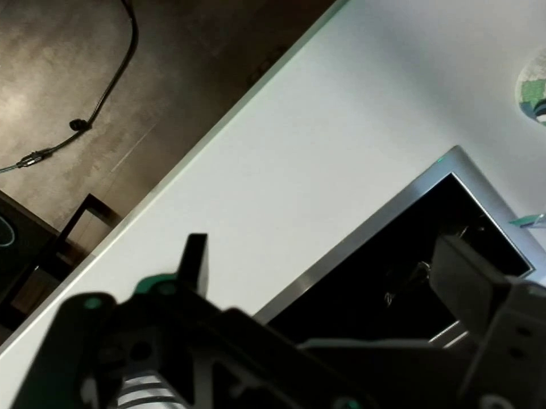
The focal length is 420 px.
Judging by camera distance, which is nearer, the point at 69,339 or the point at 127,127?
the point at 69,339

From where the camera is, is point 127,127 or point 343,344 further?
point 127,127

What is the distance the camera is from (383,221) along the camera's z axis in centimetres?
39.2

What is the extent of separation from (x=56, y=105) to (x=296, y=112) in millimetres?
1009

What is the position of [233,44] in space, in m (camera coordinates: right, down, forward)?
(-0.106, -0.426, 1.101)

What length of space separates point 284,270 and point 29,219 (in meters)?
1.125

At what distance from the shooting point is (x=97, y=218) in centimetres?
66.7

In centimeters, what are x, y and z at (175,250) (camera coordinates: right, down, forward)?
(-9.0, 4.2, 37.8)

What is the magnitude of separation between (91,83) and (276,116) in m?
0.944

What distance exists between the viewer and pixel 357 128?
349 millimetres

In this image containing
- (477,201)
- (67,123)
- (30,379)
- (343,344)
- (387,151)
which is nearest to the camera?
(30,379)

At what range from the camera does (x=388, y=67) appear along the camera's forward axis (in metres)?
0.330

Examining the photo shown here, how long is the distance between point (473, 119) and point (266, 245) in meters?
0.204

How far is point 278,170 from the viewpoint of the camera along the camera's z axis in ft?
1.170

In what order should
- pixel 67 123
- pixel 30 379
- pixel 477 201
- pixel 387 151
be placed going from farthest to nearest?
pixel 67 123 > pixel 477 201 > pixel 387 151 > pixel 30 379

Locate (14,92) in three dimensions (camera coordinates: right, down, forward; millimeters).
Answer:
(-700, -304, 1082)

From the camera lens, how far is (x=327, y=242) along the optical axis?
396 mm

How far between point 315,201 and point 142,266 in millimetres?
171

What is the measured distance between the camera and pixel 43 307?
0.396 m

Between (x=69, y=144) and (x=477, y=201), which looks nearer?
(x=477, y=201)

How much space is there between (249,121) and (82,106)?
3.150ft

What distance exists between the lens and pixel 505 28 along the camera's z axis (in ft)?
1.078

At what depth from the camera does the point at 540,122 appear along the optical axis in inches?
13.82
